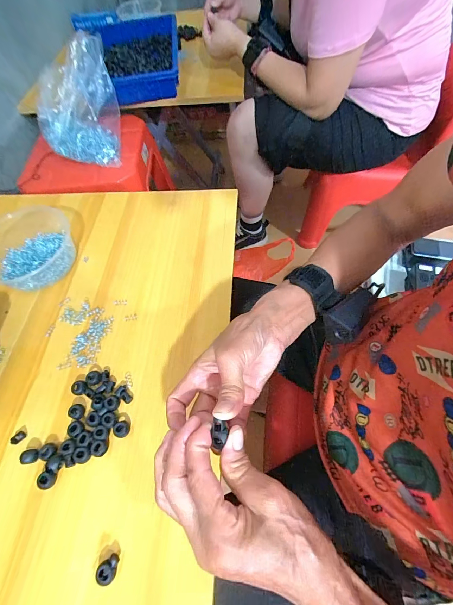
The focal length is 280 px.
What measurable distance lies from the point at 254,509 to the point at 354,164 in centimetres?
79.3

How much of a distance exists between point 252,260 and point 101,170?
44.0 cm

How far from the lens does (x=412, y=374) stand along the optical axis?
222mm

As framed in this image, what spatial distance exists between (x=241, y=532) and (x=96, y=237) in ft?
1.394

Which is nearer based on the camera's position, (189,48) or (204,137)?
(189,48)

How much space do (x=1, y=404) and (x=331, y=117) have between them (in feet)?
2.490

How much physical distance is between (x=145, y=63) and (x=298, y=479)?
85.0cm

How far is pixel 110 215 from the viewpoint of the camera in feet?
1.509

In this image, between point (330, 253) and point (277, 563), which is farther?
point (330, 253)

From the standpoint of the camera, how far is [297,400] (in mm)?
488

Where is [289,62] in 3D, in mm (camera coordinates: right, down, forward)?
(119, -452, 529)

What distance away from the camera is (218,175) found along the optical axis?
0.981m

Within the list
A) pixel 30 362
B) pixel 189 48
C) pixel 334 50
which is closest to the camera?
pixel 30 362

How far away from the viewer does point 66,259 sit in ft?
1.350

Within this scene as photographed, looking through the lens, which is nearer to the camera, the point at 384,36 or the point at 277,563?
the point at 277,563

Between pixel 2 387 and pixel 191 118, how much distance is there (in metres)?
0.979

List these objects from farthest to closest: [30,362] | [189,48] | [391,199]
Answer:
[189,48] > [30,362] > [391,199]

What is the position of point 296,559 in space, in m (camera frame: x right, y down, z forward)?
(0.042, 0.153, 0.168)

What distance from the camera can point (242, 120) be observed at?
0.593 metres

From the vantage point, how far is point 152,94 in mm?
588

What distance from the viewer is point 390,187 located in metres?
0.759

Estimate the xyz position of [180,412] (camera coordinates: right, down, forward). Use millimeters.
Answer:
(-40, 97, 248)

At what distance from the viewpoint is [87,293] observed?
0.400 metres
